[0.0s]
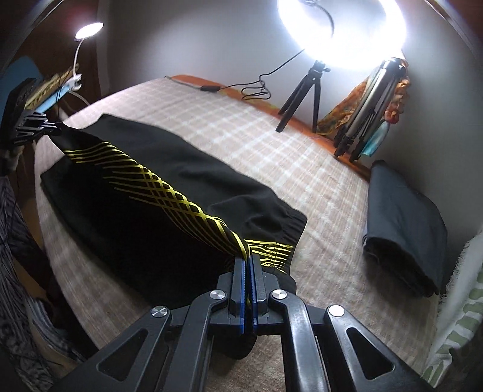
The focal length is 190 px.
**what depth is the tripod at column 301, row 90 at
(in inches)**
13.6 inches

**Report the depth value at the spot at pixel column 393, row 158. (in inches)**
14.0 inches

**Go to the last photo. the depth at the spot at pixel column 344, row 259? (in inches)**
9.7 inches

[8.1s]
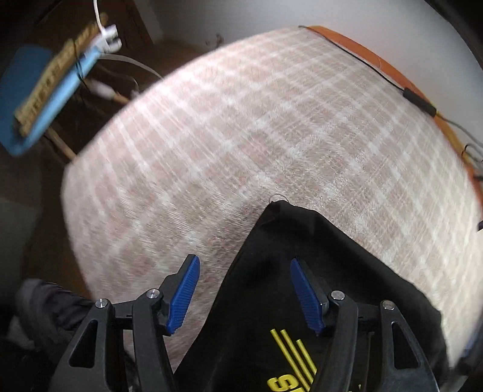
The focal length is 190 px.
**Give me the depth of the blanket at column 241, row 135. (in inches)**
7.5 inches

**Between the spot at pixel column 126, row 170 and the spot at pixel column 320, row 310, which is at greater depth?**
the spot at pixel column 126, row 170

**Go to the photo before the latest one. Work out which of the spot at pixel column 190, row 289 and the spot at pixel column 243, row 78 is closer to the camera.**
the spot at pixel column 190, row 289

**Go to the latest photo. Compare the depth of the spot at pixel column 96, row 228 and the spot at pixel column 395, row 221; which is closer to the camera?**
the spot at pixel column 395, row 221

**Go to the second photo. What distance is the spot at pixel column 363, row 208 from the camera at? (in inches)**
6.3 inches

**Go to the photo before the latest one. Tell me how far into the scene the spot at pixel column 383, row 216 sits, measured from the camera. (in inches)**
9.6 inches

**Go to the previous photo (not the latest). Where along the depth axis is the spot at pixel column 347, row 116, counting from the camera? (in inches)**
15.1 inches

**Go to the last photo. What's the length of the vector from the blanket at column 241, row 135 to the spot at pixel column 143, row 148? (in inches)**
5.0 inches

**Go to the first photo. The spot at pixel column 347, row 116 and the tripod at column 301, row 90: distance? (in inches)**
5.8 inches

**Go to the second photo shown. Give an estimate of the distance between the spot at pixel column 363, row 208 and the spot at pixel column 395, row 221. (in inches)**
1.9 inches

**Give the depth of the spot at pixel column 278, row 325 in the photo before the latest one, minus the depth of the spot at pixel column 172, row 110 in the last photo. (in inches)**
-5.9 inches

